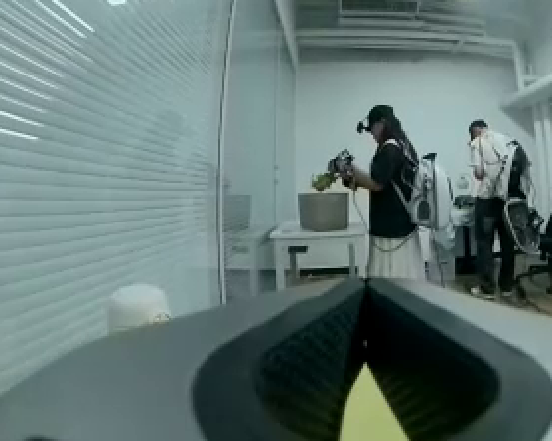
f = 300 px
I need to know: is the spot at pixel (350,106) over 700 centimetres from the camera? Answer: no
